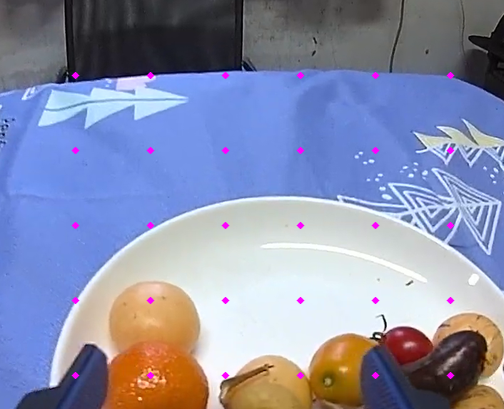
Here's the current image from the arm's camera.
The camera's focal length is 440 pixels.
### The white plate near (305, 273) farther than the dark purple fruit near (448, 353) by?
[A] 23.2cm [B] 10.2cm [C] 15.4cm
B

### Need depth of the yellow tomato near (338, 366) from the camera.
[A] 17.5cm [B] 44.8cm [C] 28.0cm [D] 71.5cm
A

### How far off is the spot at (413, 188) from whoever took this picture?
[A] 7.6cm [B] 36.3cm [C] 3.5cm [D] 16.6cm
B

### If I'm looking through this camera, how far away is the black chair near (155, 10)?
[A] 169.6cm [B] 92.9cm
B

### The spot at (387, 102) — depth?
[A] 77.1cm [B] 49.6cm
B

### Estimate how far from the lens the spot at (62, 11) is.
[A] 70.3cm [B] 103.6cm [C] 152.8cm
B

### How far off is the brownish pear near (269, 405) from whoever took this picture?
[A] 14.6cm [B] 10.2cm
A

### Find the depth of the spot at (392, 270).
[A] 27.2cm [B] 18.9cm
A

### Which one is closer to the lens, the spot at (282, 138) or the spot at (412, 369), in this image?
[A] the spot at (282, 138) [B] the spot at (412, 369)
B

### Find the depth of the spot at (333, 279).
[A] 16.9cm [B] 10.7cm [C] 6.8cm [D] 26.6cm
D

